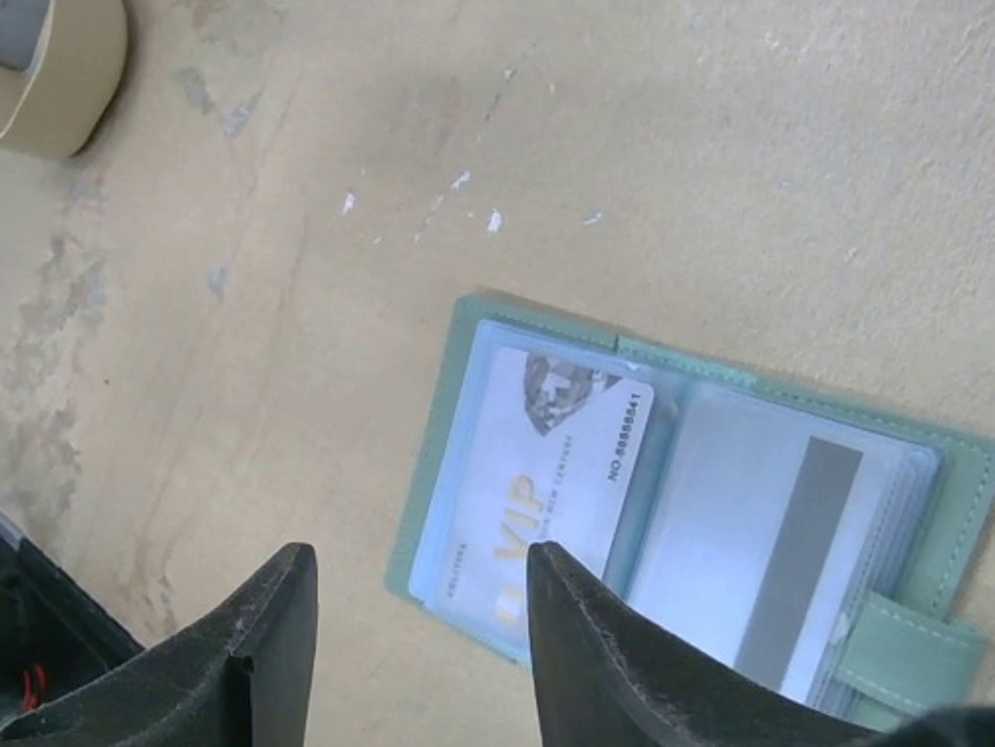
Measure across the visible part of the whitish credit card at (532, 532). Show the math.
True size ≈ 8.1 cm
Edges: (508, 627), (576, 363)
Size in pixels = √((576 − 508)² + (627 − 363)²) = 273 px
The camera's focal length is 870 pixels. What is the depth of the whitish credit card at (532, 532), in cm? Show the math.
Depth = focal length × true size ÷ size in pixels = 870 × 8.1 ÷ 273 = 25.8 cm
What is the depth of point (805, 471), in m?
0.200
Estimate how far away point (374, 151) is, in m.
0.316
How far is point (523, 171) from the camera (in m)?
0.273
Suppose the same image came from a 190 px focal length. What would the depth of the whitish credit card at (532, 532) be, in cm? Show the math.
Depth = focal length × true size ÷ size in pixels = 190 × 8.1 ÷ 273 = 5.6 cm
